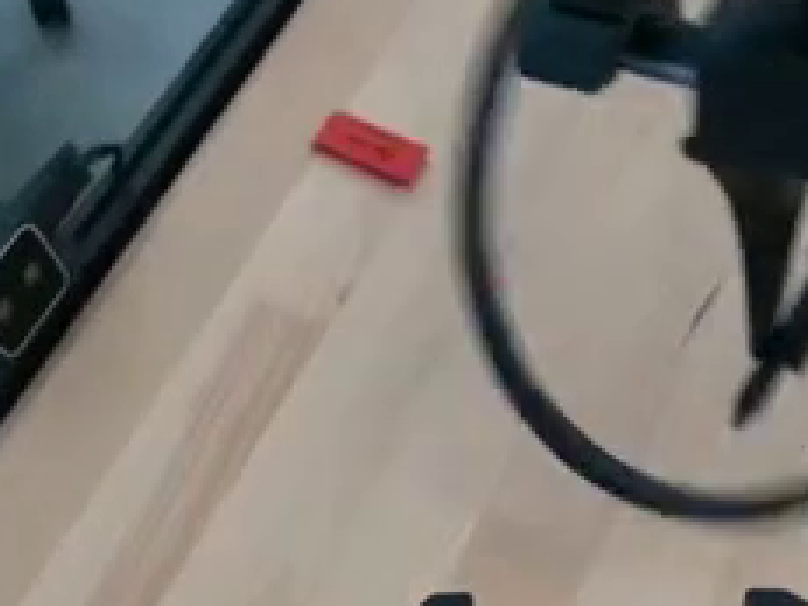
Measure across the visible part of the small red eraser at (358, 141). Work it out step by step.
Actual size ≈ 5.0 cm
Edges: (322, 125), (421, 169)
Size in pixels = √((421 − 322)² + (169 − 125)²) = 108 px
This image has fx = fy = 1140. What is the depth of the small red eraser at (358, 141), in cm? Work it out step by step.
Depth = focal length × actual size ÷ size in pixels = 1140 × 5.0 ÷ 108 = 52.8 cm
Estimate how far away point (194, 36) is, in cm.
151.3
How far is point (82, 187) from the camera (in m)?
0.472
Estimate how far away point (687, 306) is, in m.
0.490
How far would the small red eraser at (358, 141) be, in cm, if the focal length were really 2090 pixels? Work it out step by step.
Depth = focal length × actual size ÷ size in pixels = 2090 × 5.0 ÷ 108 = 96.8 cm
